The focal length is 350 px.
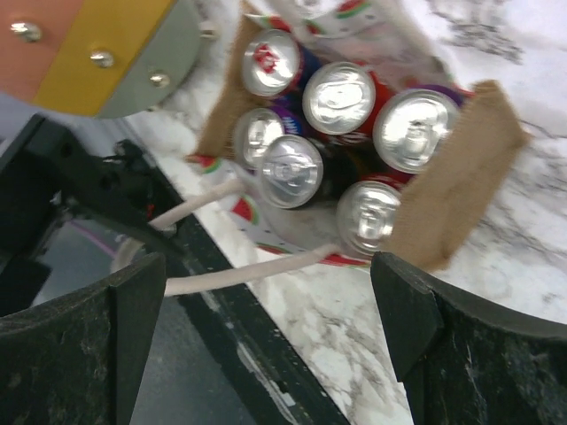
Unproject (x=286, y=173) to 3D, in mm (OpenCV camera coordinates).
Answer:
(1, -29, 252)

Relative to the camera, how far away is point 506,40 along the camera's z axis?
0.298 metres

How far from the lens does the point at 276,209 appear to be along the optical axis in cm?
29.0

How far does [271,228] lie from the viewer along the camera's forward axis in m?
0.287

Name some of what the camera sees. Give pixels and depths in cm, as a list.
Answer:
- orange disc (83, 43): 37.8 cm

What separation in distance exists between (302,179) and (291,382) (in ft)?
1.009

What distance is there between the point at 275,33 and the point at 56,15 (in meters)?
0.240

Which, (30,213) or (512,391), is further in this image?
(30,213)

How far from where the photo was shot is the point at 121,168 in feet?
1.849

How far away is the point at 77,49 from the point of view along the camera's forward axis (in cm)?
38.0

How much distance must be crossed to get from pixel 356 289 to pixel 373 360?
0.079 metres

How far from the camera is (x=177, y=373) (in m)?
0.558

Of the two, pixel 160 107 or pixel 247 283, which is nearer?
pixel 247 283

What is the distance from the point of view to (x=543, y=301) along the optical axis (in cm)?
29.2

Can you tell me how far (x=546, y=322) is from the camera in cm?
7.5

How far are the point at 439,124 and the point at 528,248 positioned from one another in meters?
0.162

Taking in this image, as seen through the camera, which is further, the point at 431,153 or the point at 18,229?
the point at 431,153

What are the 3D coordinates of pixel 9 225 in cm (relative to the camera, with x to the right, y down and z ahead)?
(-13.9, 0.6, 17.4)
